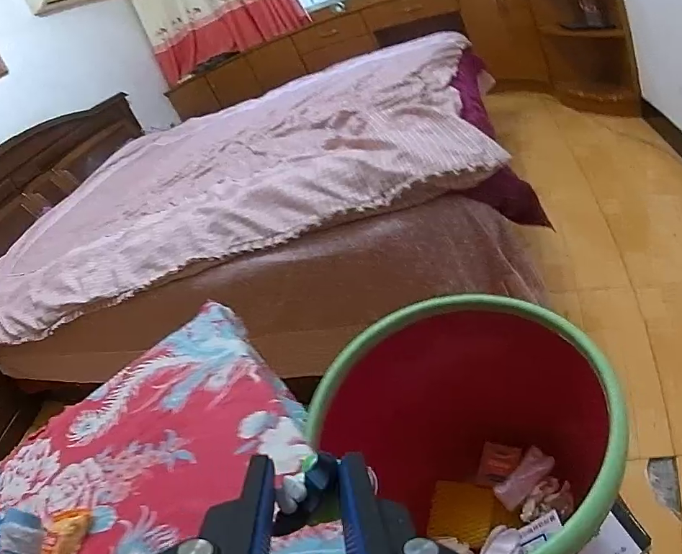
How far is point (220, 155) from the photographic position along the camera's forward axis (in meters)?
1.426

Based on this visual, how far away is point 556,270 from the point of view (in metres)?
1.139

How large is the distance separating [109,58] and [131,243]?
2.532m

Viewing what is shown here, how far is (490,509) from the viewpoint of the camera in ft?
1.360

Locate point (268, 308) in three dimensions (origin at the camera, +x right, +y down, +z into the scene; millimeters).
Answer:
(-138, 59, 832)

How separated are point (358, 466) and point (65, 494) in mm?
372

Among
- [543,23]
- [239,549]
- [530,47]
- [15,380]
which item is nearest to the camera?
[239,549]

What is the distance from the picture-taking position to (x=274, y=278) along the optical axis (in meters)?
0.797

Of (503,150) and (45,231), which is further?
(45,231)

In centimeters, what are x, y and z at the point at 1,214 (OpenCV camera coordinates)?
(-171.8, -41.2, 177.5)

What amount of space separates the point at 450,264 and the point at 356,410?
1.285 feet

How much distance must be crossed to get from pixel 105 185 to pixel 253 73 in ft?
5.055

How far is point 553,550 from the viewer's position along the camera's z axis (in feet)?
0.601

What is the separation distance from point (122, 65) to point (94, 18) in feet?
1.572

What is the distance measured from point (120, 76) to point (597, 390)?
11.291 feet

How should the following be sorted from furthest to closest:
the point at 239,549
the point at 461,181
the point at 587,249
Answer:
1. the point at 587,249
2. the point at 461,181
3. the point at 239,549

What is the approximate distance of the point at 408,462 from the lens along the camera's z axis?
42.9 cm

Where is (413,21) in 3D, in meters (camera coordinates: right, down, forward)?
(0.488, -1.678, 2.504)

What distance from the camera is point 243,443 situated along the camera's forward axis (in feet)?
0.994

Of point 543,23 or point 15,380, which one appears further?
point 543,23

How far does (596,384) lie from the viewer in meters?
0.270

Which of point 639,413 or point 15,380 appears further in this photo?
point 15,380

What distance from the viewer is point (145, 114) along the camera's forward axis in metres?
2.957
